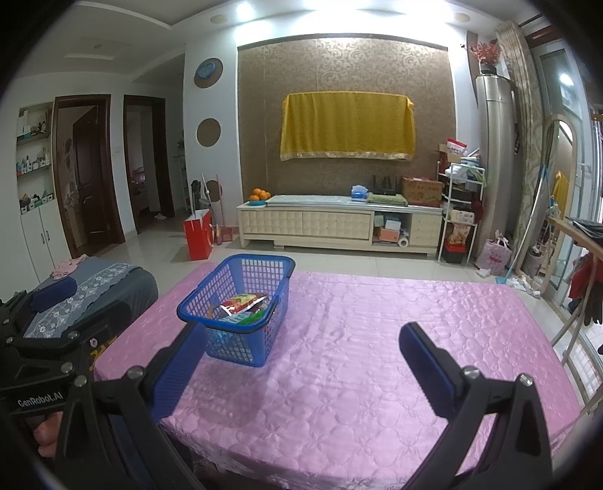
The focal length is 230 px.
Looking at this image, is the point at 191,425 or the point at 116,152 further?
the point at 116,152

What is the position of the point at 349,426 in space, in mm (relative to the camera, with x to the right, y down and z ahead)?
(65, 233, 249)

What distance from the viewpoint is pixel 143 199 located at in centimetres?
299.5

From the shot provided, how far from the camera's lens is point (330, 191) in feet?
5.80

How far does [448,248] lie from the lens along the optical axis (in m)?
1.40

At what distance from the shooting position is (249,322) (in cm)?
30.1

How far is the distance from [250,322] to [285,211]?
1352mm

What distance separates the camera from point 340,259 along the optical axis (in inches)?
60.49

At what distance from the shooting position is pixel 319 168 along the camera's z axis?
171.4cm

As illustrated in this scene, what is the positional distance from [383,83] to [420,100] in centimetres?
30.4

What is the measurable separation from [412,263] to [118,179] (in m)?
2.89

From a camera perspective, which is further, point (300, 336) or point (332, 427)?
point (300, 336)

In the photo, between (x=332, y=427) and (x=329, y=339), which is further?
(x=329, y=339)

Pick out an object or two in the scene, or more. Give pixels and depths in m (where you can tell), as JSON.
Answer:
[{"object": "snack packets", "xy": [243, 303], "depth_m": 0.417}, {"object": "basket", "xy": [234, 346], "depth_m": 0.318}, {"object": "wooden rail", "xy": [573, 320]}]

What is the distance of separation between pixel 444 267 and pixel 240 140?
1845 mm

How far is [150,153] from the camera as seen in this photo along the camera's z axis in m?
2.47

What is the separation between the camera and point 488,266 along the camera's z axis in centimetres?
126.3

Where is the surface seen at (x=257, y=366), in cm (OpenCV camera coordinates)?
(-7.2, 17.9, 34.3)
